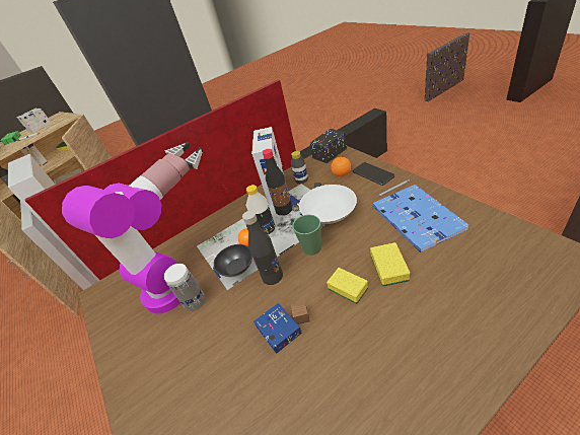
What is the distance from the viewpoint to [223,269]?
38.01 inches

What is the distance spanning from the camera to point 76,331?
6.632 ft

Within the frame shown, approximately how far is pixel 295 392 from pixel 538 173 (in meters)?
2.33

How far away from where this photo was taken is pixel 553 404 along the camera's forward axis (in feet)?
4.15

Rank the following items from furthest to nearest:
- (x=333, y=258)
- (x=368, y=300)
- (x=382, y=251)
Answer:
(x=333, y=258), (x=382, y=251), (x=368, y=300)

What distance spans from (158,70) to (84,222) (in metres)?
1.73

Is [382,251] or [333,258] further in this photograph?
[333,258]

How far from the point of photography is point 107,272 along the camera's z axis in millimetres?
1435

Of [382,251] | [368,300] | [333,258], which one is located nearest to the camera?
[368,300]

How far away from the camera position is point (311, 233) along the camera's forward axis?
87.7cm

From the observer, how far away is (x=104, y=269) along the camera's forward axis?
1.42 meters

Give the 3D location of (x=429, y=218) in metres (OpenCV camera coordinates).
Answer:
(0.398, 0.003, 0.941)

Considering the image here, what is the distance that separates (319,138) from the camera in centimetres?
128.6

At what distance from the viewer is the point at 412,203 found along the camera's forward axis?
100.1 cm

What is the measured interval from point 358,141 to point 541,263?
184.0cm

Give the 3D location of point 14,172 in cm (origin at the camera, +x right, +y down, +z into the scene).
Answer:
(-138.8, -22.5, 166.8)

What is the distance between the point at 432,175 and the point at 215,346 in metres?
2.11

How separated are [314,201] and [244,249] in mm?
286

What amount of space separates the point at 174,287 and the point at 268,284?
0.787 feet

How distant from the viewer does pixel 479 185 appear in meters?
2.23

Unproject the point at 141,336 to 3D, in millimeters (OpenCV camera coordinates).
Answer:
(-387, 309, 863)

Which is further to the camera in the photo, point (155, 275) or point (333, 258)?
point (333, 258)
